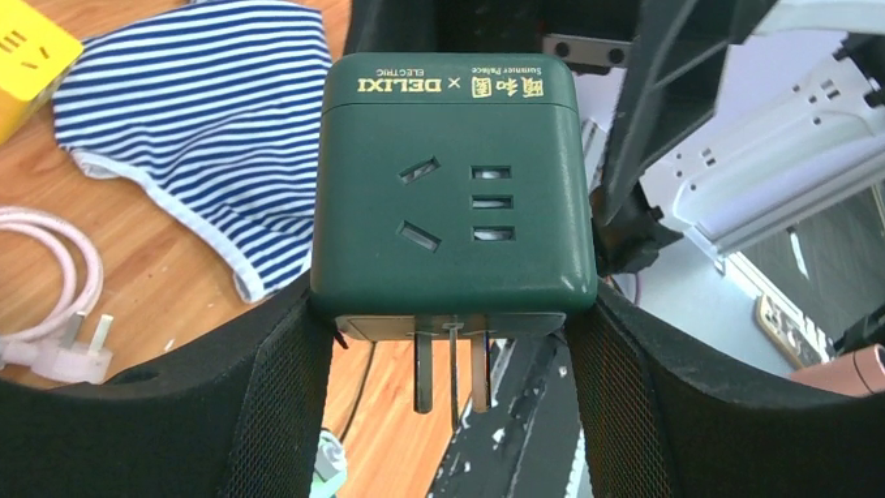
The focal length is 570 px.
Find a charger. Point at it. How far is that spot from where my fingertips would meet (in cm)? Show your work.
Where the fingertips would meet: at (454, 261), depth ≈ 14.9 cm
Charger: at (452, 234), depth ≈ 10.6 cm
Forward = object depth − fingertip depth = 10.6 − 14.9 = -4.3 cm
Right of the fingertips ≈ 0.0 cm
Down from the fingertips ≈ -1.0 cm
Total distance = √(forward² + right² + down²) = √((-4.3)² + 0.0² + (-1.0)²) = 4.4 cm
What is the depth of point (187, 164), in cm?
42.8
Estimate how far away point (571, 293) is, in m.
0.104
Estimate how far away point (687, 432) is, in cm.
6.5
